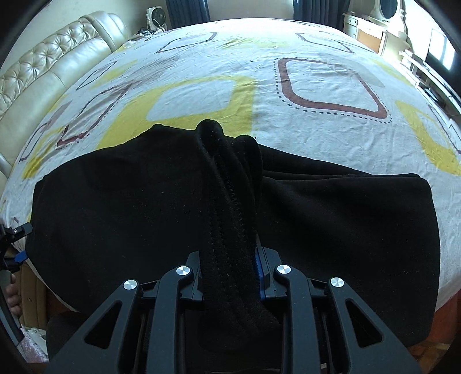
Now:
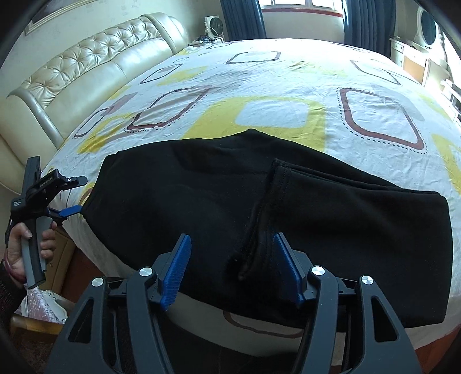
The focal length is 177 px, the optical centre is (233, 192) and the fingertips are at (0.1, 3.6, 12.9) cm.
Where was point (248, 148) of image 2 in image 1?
[149, 151]
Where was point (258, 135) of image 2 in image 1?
[162, 130]
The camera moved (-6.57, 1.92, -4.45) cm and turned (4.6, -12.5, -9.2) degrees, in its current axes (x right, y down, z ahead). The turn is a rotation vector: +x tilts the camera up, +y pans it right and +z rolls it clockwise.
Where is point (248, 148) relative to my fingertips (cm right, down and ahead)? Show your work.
In image 1: (149, 151)
Lens distortion: too large to triangulate
Estimated depth ≈ 23.9 cm
Right of the camera ≈ 2.2 cm
Down from the camera ≈ -6.1 cm
From the fingertips = (right, down, depth) - fingertips = (2.2, -6.1, 23.9) - (0.1, 3.6, 12.9) = (2.1, -9.7, 11.0) cm
If I closed now, would that point be between the fingertips? no
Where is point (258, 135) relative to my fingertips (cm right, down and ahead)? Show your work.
In image 1: (162, 130)
Lens distortion: too large to triangulate
Estimated depth ≈ 25.0 cm
Right of the camera ≈ 3.8 cm
Down from the camera ≈ -8.5 cm
From the fingertips = (right, down, depth) - fingertips = (3.8, -8.5, 25.0) - (0.1, 3.6, 12.9) = (3.7, -12.1, 12.1) cm
If I closed now, would that point be between the fingertips? no
